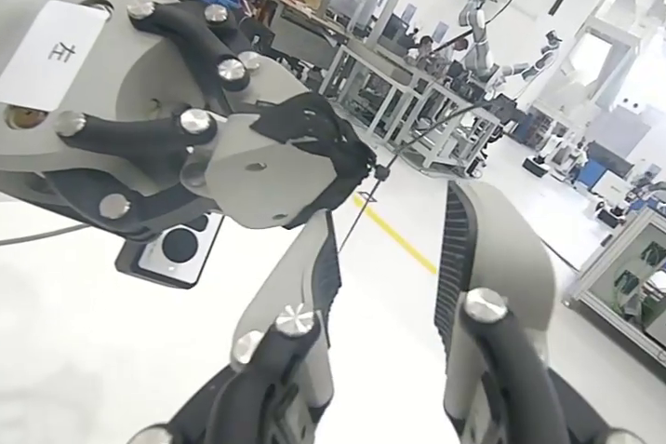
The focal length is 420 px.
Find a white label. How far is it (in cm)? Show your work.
Pixel: (44, 52)
Opposite edges: (22, 40), (77, 72)
Apparent size = √((77 − 22)² + (72 − 40)²) = 64 px
Physical size ≈ 1.9 cm
Depth = focal length × physical size ÷ apparent size = 420 × 1.9 ÷ 64 = 12.5 cm
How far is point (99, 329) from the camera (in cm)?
35.9
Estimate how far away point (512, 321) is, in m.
0.084
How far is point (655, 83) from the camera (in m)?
5.856
